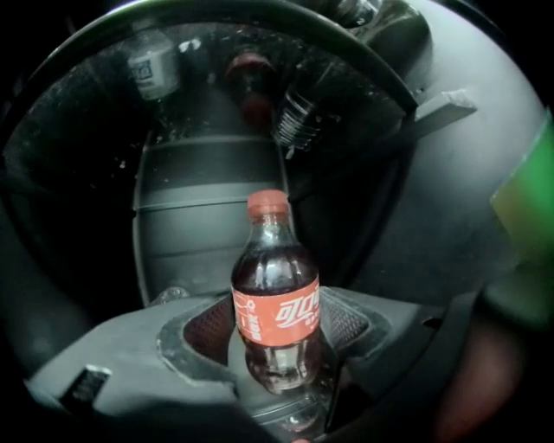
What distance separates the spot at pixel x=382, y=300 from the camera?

roughly 63 mm

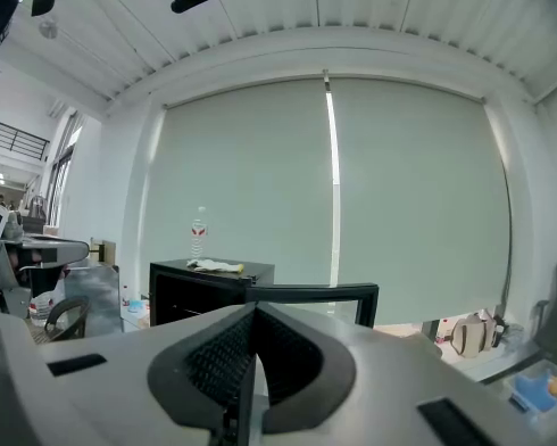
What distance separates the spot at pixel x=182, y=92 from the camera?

roughly 1461 mm

